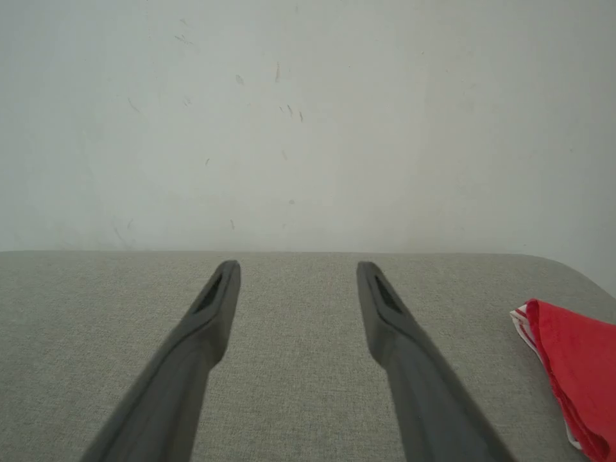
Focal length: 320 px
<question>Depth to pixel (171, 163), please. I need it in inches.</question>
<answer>23.5 inches, roughly.</answer>
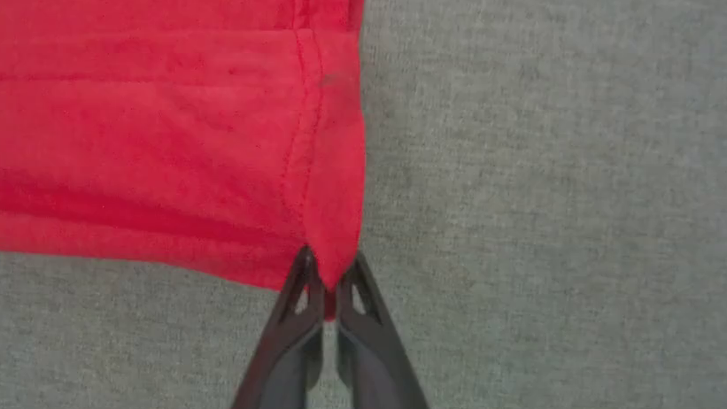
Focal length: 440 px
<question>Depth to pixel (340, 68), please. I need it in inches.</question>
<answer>5.3 inches, roughly.</answer>
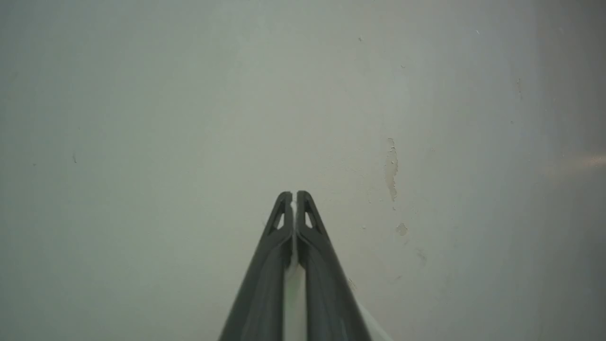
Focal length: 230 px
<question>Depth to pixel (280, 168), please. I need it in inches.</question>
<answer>9.0 inches, roughly.</answer>
